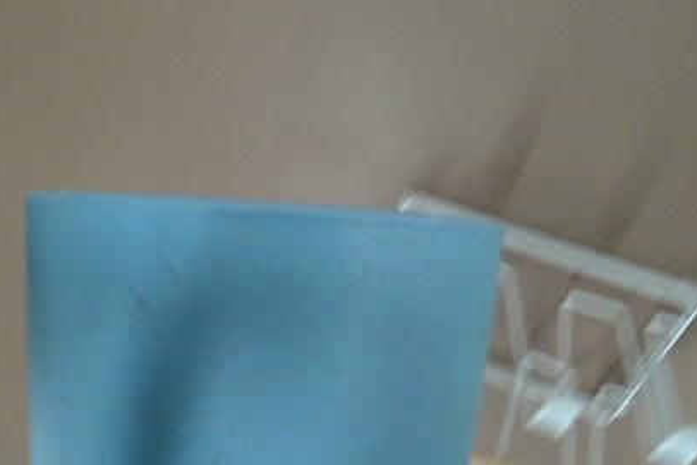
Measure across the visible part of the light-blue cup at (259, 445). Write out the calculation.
Physical size ~ 7.3 cm
Opposite edges: (33, 445), (471, 445)
Size in pixels = 471 - 33 = 438 px
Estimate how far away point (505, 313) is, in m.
0.535
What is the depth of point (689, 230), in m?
0.461
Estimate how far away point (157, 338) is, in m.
0.095
